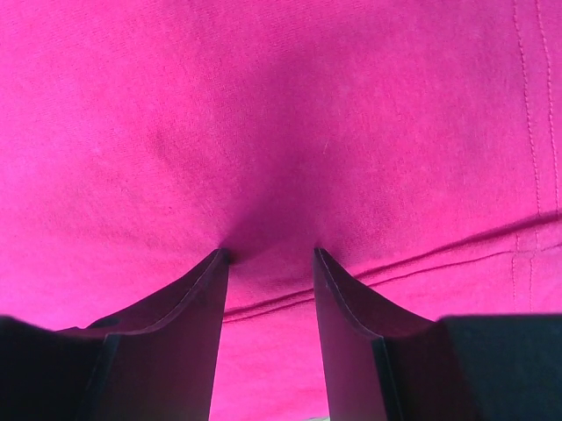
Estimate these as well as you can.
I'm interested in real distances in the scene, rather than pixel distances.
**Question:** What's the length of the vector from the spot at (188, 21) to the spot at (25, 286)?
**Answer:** Best guess: 14.6 cm.

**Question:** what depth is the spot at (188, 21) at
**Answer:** Looks like 10.3 cm.

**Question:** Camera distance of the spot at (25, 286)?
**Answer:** Estimated at 16.3 cm.

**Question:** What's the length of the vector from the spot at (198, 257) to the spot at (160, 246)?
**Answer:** Roughly 1.7 cm.

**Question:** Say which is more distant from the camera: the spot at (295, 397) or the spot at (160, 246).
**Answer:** That would be the spot at (295, 397).

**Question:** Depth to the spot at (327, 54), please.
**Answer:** Its depth is about 10.7 cm.

